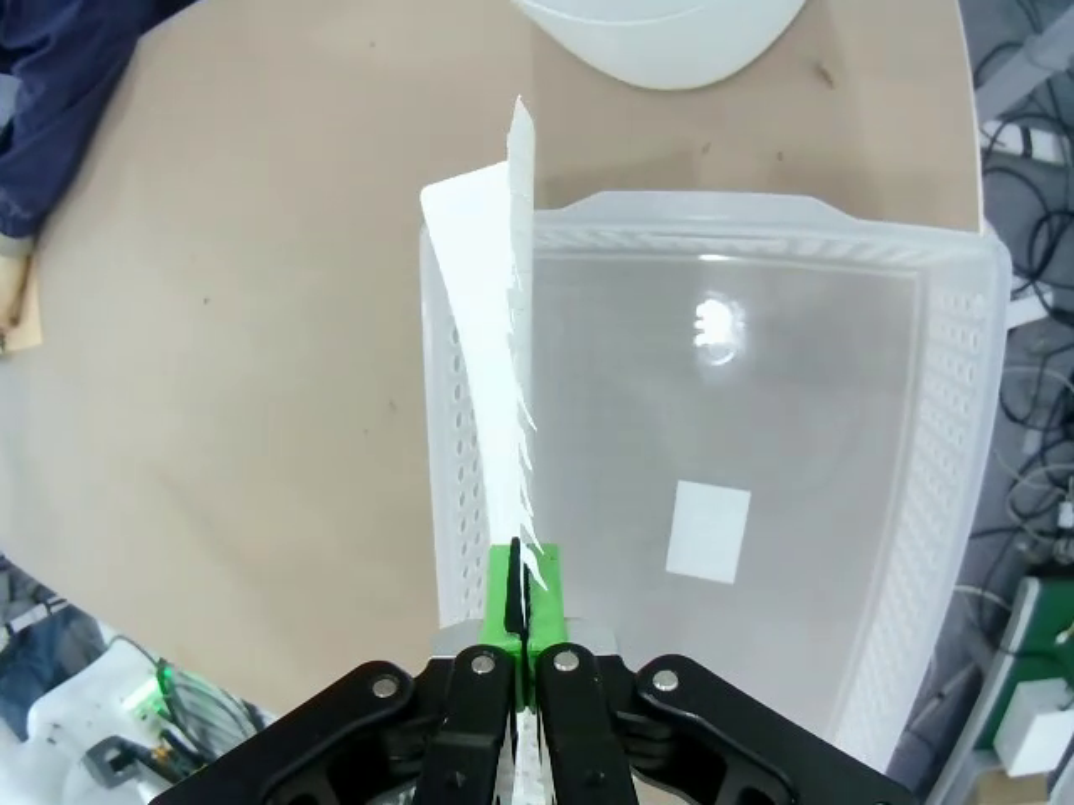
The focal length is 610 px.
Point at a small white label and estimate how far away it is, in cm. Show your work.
Position in the image: (710, 512)
Endpoints: (672, 527), (742, 538)
Apparent size = sqrt((742 - 672)^2 + (538 - 527)^2) = 71 px
Actual size ≈ 3.5 cm
Depth = focal length * actual size / apparent size = 610 * 3.5 / 71 = 30.1 cm
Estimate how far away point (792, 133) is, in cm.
23.1
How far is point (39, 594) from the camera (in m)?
2.054
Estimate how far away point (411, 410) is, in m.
0.334
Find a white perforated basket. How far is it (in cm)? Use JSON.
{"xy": [957, 272], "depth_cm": 18.6}
